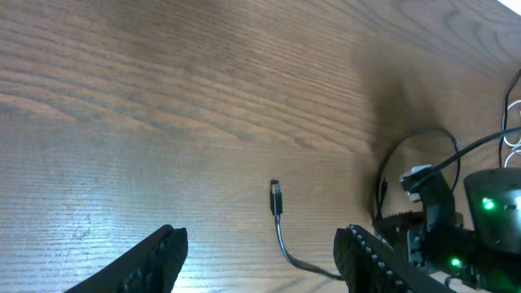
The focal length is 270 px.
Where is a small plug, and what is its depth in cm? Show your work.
Pixel: (275, 194)
Opposite edges: (276, 180), (276, 215)
Apparent size = 215 - 180 = 35 px
Actual size: about 4.5 cm
Depth = focal length * actual size / apparent size = 270 * 4.5 / 35 = 34.7 cm
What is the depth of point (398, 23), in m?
0.421
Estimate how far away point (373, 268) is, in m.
0.071
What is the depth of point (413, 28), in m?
0.437
